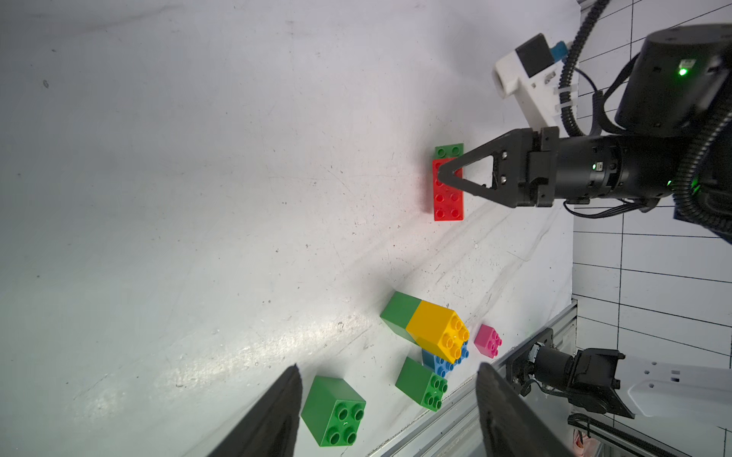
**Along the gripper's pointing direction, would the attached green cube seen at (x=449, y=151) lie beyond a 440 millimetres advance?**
no

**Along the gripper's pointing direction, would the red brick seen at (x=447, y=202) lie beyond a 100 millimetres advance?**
yes

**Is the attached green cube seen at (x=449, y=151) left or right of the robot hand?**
right

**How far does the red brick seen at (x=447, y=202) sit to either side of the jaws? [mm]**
right 79

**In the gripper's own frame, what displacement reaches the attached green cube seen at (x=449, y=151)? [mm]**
right 82, up 30 and forward 243

